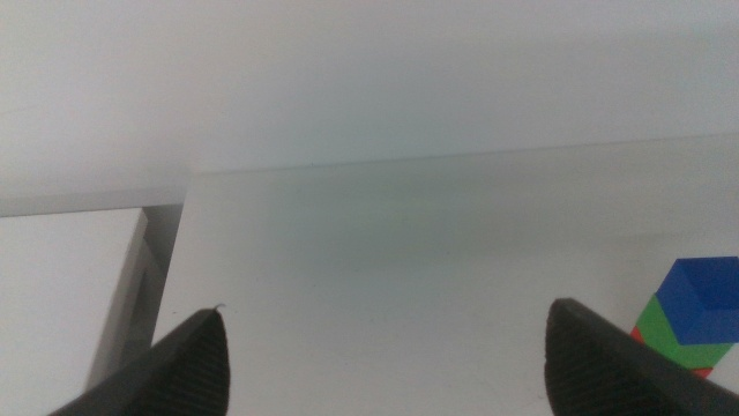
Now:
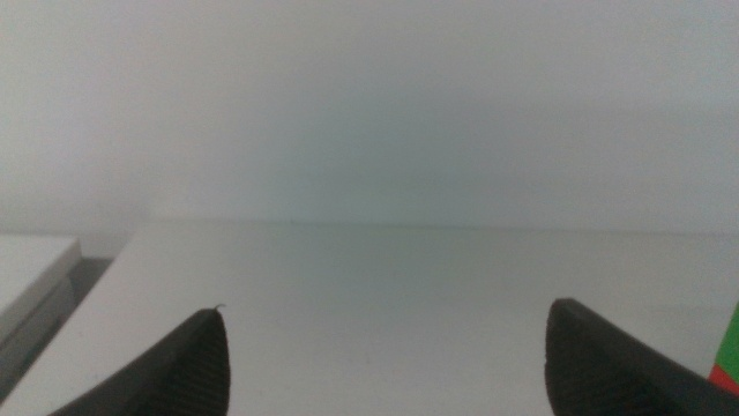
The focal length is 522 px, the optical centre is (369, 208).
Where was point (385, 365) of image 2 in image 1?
[399, 316]
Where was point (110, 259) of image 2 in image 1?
[168, 205]
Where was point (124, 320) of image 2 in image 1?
[201, 291]
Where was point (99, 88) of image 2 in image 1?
[125, 80]
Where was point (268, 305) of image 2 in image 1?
[306, 265]
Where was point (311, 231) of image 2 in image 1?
[331, 173]
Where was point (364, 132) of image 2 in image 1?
[369, 88]
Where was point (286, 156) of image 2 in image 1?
[301, 115]
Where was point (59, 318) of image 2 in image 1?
[147, 273]
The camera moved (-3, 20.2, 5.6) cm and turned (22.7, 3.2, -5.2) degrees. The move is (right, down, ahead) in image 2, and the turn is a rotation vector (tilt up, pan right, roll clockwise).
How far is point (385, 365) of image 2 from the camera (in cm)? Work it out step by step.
Same point in image 1: (399, 316)
Lens distortion: small
Corrected for the turn = (399, 316) rotated by (-22.7, -3.2, 5.2) degrees = (350, 566)
Shift in y = 566 - 365 = 201 px
Pixels from centre = 566 - 208 = 358 px
Depth = (focal length * move down - pixels from centre * move ahead) / shift = (522 * 20.2 - 358 * 5.6) / 201 = (10544.4 - 2004.8) / 201 = 8539.6 / 201 = 42.5 cm
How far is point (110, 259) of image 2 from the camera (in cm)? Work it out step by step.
Same point in image 1: (168, 205)
Lens distortion: small
Corrected for the turn = (168, 205) rotated by (-22.7, -3.2, 5.2) degrees = (108, 403)
Shift in y = 403 - 259 = 144 px
Pixels from centre = 403 - 208 = 195 px
Depth = (focal length * move down - pixels from centre * move ahead) / shift = (522 * 20.2 - 195 * 5.6) / 144 = (10544.4 - 1092) / 144 = 9452.4 / 144 = 65.6 cm
